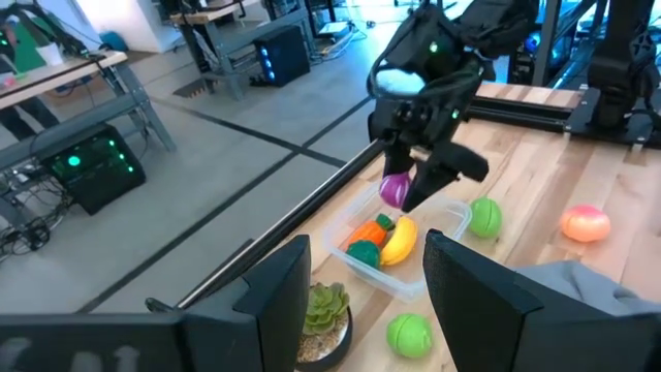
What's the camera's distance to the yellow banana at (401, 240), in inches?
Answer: 20 in.
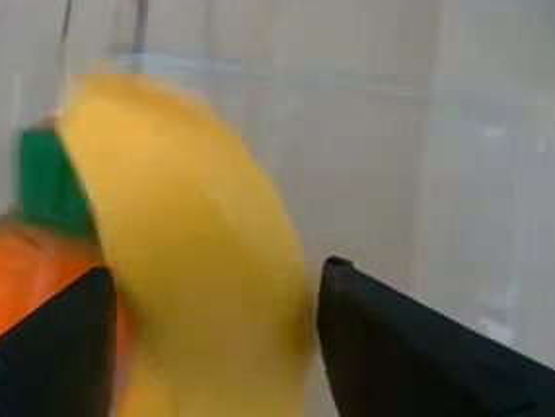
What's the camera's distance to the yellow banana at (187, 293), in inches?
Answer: 3 in.
